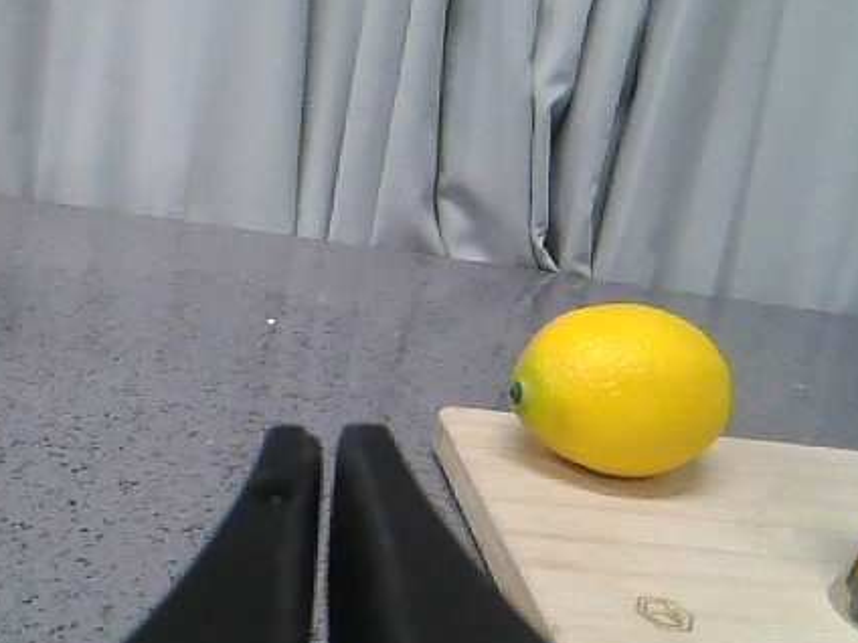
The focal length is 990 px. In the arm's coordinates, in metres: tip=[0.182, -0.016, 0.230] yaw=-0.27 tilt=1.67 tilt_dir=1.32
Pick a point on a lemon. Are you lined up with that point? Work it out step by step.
Lemon: pixel (620, 385)
Spot straight below the gripper: below the image
Gap right in the image ≈ 0.121 m
Gap up in the image ≈ 0.229 m
Image right, in the arm's axes = (cos(yaw), sin(yaw)) = (cos(-0.27), sin(-0.27)) = (0.964, -0.267)
Image up, in the arm's axes = (-sin(yaw), cos(yaw)) = (0.267, 0.964)
Move = gap right * image right + gap up * image up = 0.121 * (0.964, -0.267) + 0.229 * (0.267, 0.964) = (0.178, 0.188) m
New position = tip + move = (0.182, -0.016) + (0.178, 0.188) = (0.360, 0.172) m
Length of the move = sqrt(0.178^2 + 0.188^2) = 0.259 m
Lined up (within 0.02 m)? 0.259 >= 0.02, so no
